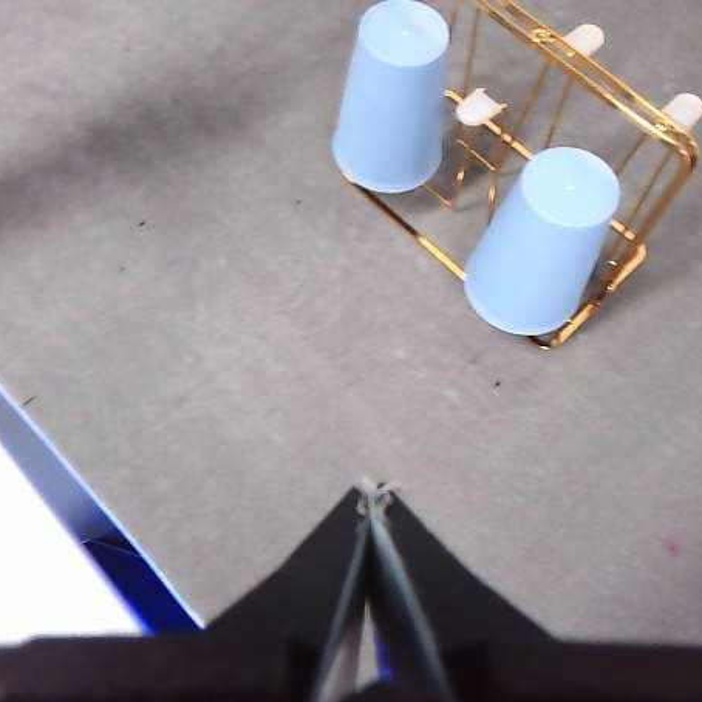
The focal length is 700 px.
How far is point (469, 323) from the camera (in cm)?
52.3
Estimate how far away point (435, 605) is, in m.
0.09
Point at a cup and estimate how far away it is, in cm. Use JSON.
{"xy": [390, 119], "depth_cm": 44.8}
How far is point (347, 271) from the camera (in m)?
0.54
